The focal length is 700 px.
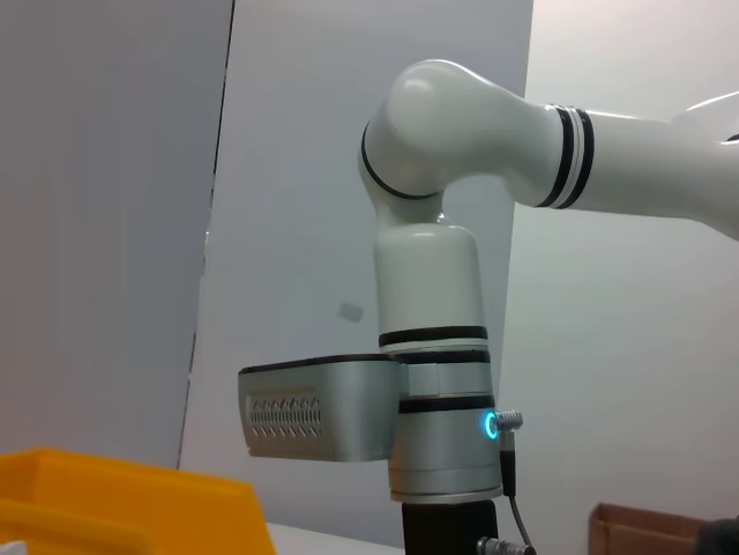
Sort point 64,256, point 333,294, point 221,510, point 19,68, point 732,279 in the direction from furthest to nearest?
point 732,279 → point 333,294 → point 64,256 → point 19,68 → point 221,510

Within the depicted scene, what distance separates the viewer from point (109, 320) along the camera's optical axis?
736mm

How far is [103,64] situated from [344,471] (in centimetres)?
54.6

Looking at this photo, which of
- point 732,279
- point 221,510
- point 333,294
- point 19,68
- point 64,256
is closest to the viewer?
point 221,510

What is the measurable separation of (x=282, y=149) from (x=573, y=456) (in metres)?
1.87

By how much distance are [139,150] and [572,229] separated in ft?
6.15

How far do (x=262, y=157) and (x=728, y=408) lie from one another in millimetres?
2025

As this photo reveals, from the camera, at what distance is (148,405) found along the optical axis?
821 millimetres

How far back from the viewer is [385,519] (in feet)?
2.91

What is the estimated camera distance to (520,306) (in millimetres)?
2406

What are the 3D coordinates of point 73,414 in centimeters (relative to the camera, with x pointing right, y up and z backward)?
(-28.2, -13.0, -69.3)

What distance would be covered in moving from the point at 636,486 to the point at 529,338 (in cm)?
61.8

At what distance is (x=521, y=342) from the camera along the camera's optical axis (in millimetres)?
2410

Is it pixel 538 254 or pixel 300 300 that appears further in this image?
pixel 538 254

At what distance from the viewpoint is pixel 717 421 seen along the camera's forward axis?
7.696ft

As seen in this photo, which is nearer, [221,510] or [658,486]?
[221,510]

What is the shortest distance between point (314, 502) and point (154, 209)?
1.348 feet

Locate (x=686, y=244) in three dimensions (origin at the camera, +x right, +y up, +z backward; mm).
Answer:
(1049, 118, -2296)

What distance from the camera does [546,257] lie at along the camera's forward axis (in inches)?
94.14

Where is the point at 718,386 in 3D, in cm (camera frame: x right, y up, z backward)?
(116.8, -34.7, -232.7)

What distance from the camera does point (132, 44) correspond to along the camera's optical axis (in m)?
0.74

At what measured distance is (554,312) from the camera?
2394 millimetres

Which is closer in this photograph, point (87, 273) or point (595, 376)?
point (87, 273)
